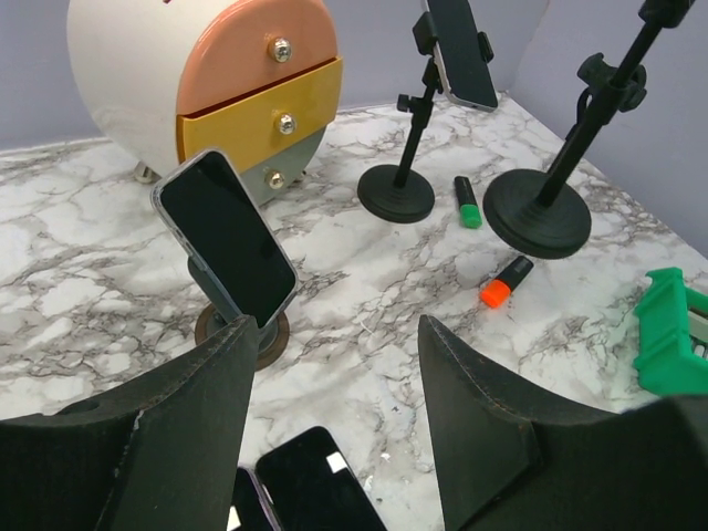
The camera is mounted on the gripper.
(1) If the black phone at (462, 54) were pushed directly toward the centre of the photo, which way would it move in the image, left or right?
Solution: left
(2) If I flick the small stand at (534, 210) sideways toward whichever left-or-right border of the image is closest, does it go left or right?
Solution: right
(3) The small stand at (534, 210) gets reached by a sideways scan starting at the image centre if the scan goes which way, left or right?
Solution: right
